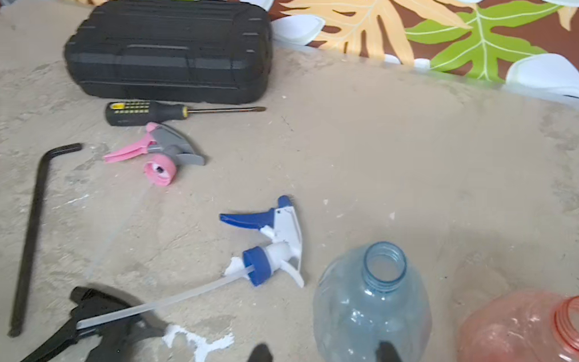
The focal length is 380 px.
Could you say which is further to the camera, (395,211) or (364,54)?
(364,54)

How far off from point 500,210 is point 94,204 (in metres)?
0.43

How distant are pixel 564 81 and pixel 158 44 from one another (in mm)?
546

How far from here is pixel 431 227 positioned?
0.39m

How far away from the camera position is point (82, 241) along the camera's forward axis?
1.344 ft

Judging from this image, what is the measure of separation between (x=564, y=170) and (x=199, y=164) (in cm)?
42.1

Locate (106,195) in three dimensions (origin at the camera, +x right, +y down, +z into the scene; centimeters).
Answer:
(-19.7, 1.3, 44.0)

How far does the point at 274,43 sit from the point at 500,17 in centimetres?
32.0

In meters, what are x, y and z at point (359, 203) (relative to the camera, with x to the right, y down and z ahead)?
(0.077, 0.021, 0.413)

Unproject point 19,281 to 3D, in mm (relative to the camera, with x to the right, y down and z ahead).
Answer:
(-247, 84, 384)

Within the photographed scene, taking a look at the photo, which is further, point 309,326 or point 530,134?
point 530,134

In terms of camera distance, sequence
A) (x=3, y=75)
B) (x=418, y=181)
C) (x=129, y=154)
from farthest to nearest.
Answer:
(x=3, y=75) > (x=129, y=154) > (x=418, y=181)

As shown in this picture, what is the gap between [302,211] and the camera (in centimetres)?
41.3

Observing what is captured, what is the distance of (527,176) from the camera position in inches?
16.43

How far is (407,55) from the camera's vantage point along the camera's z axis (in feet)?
1.82

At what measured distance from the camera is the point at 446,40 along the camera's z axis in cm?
51.6

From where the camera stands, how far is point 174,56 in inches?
18.23

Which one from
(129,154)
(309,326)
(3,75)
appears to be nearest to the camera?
(309,326)

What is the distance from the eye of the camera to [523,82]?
521 millimetres

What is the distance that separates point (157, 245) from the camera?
1.316 feet

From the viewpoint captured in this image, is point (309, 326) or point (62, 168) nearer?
point (309, 326)

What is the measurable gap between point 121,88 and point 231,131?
148 mm

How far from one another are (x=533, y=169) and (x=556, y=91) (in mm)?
172
